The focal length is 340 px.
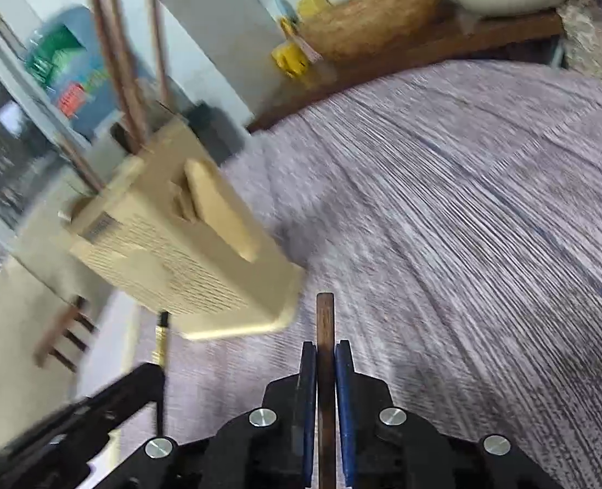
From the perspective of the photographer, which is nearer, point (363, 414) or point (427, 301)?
point (363, 414)

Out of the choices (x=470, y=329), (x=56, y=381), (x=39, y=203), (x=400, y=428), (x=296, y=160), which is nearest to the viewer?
(x=400, y=428)

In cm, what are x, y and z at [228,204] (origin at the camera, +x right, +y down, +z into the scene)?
(-4.8, -2.6, 21.8)

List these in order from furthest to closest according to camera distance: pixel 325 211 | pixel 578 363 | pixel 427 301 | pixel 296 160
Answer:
1. pixel 296 160
2. pixel 325 211
3. pixel 427 301
4. pixel 578 363

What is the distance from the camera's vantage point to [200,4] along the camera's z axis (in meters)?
0.761

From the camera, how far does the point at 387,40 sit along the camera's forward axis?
0.597m

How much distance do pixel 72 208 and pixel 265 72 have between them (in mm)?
864

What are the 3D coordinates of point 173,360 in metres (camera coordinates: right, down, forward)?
(-0.124, 0.109, 0.294)

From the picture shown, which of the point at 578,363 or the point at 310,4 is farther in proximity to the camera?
the point at 310,4

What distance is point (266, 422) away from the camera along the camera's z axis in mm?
74

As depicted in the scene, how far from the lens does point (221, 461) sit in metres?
0.060

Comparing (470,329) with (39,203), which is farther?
(39,203)

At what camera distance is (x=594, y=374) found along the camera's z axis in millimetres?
99

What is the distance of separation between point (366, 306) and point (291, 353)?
0.200 ft

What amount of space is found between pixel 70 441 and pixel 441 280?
20.8 centimetres

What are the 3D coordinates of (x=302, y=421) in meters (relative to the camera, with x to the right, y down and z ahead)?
(0.000, 0.044, 0.075)

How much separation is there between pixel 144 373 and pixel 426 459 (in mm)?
138

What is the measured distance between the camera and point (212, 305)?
0.790ft

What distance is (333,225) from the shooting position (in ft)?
0.964

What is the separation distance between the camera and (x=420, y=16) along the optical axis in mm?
554

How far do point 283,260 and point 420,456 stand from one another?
8.14 inches

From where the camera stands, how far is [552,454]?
9.0 centimetres

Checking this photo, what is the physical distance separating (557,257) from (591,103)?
18.9 centimetres
